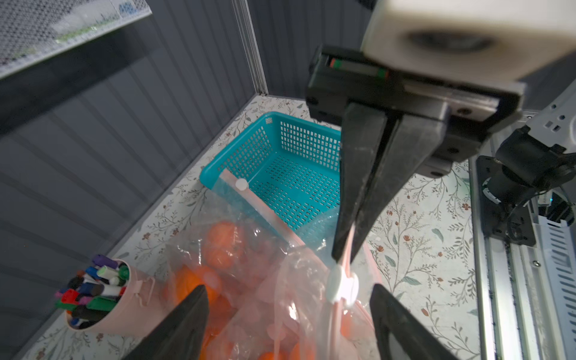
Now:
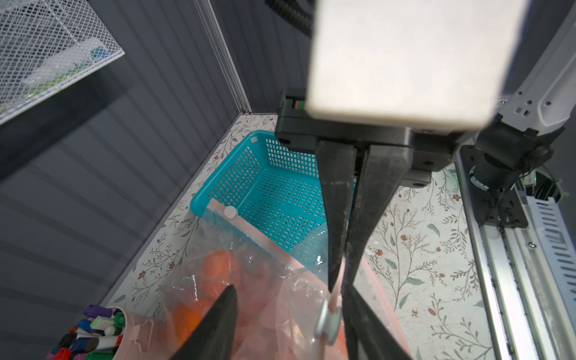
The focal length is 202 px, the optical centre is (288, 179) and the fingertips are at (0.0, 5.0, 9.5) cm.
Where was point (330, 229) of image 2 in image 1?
[344, 196]
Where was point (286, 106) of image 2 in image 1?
[320, 63]
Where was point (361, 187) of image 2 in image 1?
[386, 156]
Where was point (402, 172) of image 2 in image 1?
[431, 146]
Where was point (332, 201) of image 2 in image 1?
[352, 167]
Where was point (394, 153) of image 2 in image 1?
[427, 126]
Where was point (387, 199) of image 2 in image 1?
[410, 174]
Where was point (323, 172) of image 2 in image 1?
[348, 136]
